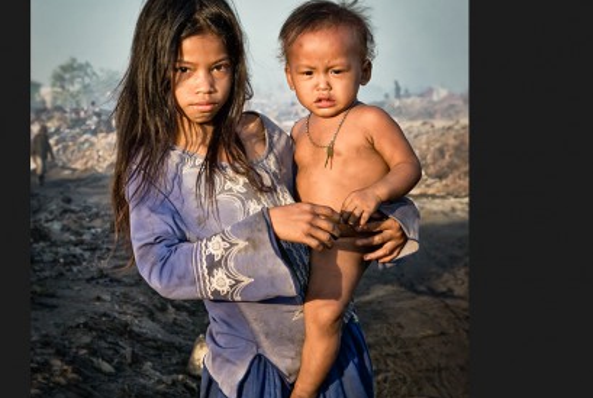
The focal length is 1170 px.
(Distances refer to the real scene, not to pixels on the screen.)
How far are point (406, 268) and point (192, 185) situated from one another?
181 inches

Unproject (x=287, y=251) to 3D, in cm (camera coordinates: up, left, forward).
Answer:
(-13, 2, 293)

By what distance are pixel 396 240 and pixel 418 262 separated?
4.43 meters

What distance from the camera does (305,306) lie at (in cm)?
296

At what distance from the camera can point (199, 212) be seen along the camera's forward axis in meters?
2.92

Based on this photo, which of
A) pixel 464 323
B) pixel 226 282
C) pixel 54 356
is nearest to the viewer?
pixel 226 282

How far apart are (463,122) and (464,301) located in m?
1.11

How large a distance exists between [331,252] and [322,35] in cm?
55

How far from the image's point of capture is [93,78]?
22.4 feet

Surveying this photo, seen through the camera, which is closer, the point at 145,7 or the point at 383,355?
the point at 145,7

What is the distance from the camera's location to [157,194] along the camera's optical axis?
2.88 m

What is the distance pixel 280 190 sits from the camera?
3.01 metres

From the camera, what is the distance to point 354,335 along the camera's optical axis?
3107 mm

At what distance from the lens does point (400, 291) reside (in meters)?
7.22

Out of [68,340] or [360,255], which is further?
[68,340]

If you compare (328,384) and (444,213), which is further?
(444,213)

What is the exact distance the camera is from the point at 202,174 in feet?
9.62

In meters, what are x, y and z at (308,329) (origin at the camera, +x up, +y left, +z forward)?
(-0.33, -0.03, 2.94)

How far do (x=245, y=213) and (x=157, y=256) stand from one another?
0.27m

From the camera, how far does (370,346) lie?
6.47m

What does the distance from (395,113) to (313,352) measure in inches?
159

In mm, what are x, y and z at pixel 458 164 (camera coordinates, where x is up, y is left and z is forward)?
(222, -1034, 7480)

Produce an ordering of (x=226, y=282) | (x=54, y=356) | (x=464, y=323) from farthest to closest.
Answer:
(x=464, y=323) > (x=54, y=356) > (x=226, y=282)
